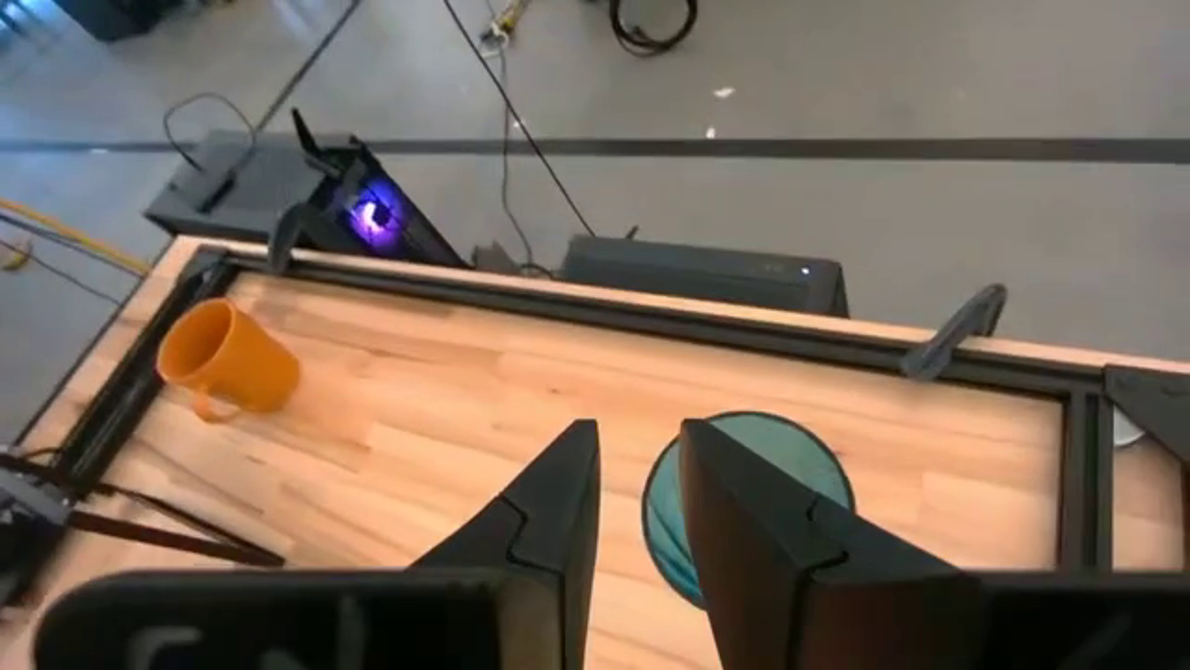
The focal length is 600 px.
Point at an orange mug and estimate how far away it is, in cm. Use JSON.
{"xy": [220, 356], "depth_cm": 53.8}
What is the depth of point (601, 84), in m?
2.187
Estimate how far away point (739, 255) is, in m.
0.948
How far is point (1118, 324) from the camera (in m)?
1.241
